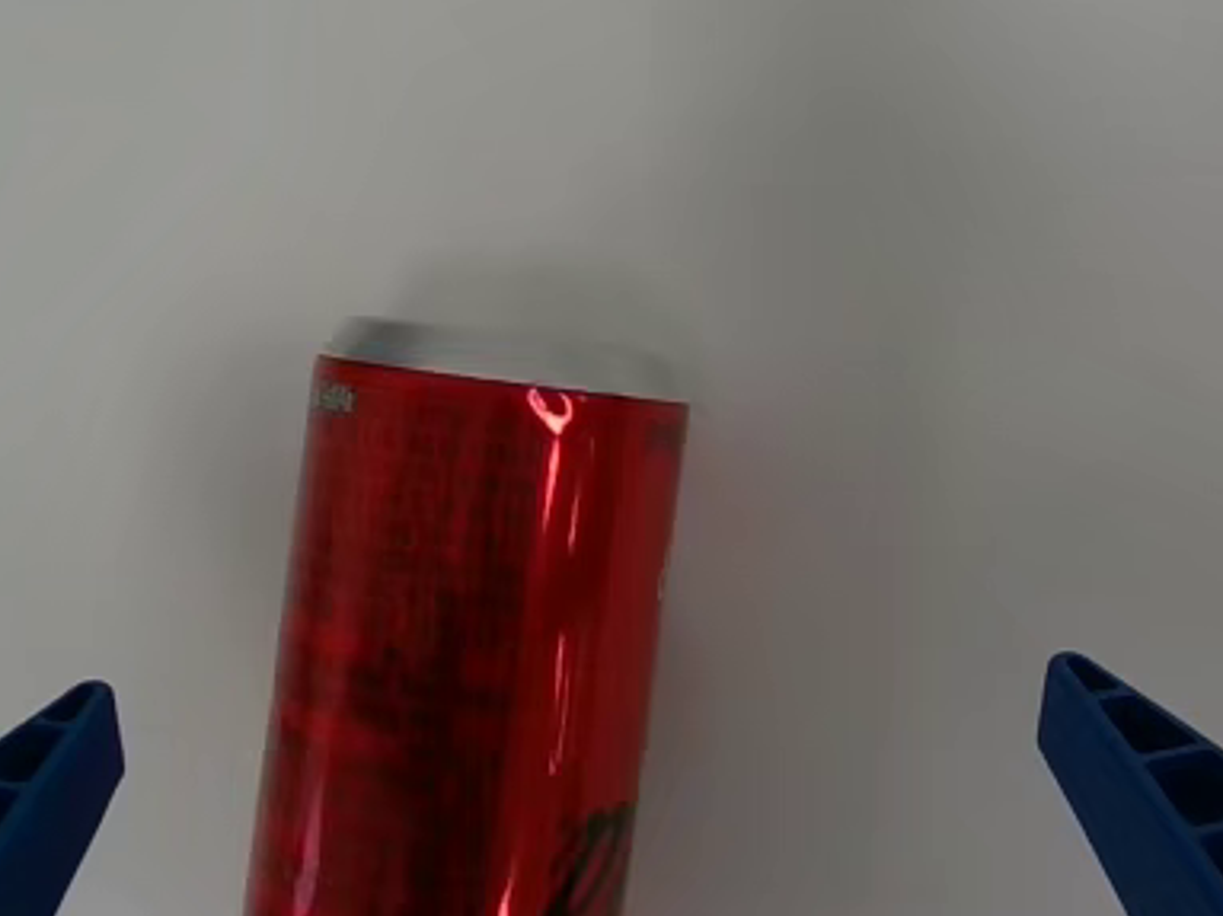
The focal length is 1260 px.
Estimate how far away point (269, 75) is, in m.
0.219
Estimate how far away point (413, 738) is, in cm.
15.3
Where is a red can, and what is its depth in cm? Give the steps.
Location: (445, 812)
Edges: (269, 740), (636, 788)
Size in the image = √((636 - 269)² + (788 - 740)²) = 370 px
Real size ≈ 4.9 cm
Depth = focal length × real size / size in the image = 1260 × 4.9 / 370 = 16.7 cm
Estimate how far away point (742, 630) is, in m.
0.193
